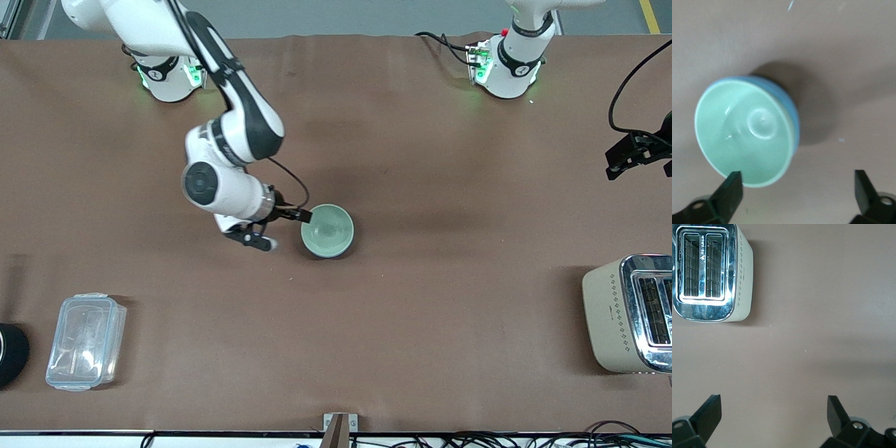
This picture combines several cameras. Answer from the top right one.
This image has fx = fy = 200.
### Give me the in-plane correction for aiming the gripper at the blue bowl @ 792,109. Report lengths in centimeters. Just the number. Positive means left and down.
+1.2, -4.2

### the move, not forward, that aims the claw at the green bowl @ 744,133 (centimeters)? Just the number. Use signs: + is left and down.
+8.4, -0.4

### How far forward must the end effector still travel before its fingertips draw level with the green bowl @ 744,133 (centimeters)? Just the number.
11.5

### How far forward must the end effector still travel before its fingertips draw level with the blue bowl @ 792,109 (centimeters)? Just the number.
8.2

